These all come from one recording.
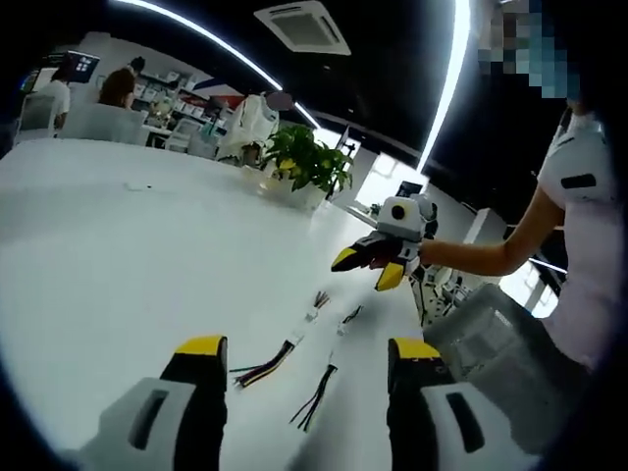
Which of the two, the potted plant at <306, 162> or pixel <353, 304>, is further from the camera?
The potted plant at <306, 162>.

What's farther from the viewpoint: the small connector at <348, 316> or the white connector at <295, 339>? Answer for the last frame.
The small connector.

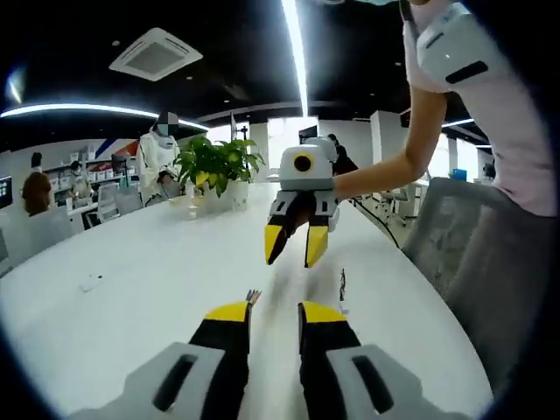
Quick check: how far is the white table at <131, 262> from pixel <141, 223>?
About 15.5 in.

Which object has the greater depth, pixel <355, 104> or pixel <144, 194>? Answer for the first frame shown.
Pixel <355, 104>.

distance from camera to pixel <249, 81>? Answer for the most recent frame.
About 118.6 in.

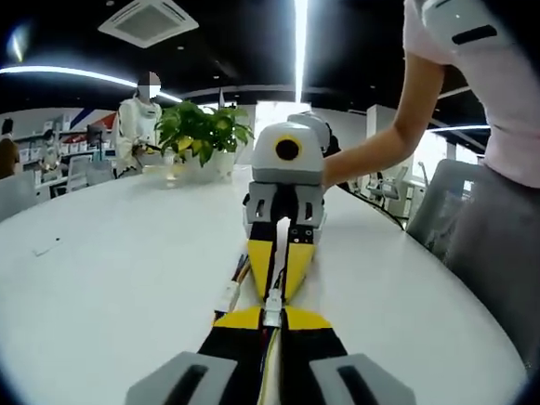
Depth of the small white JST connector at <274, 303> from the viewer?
About 4.8 in.

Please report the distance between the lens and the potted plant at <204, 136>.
About 24.0 in.

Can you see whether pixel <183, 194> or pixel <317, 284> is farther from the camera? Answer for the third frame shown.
Pixel <183, 194>.

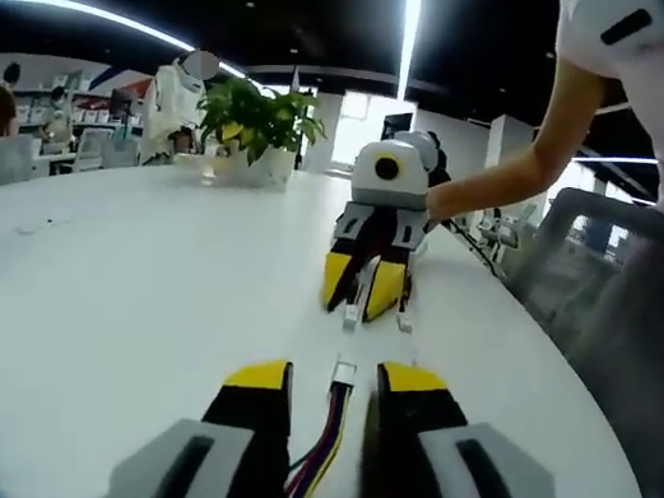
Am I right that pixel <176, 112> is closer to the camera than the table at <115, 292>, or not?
No.

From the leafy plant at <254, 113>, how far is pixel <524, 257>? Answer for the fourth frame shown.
About 26.3 in.

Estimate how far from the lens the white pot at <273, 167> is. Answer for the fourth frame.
About 27.1 in.

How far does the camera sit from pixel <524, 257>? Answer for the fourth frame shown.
About 12.2 in.

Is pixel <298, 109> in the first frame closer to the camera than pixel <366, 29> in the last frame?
No.

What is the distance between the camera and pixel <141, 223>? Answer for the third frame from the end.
About 23.7 in.

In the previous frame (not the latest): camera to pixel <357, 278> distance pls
About 6.9 in.

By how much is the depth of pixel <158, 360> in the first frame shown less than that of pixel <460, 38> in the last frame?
85.1 in.

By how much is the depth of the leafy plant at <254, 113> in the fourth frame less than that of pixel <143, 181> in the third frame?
5.2 in.

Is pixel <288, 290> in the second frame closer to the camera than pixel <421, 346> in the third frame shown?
No.

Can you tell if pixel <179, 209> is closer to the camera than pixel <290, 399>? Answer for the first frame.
No.

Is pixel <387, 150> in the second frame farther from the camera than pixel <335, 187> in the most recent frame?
Yes.

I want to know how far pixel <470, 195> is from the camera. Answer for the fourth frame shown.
About 13.0 in.

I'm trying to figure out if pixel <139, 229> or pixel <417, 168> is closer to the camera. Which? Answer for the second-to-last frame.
Pixel <139, 229>.

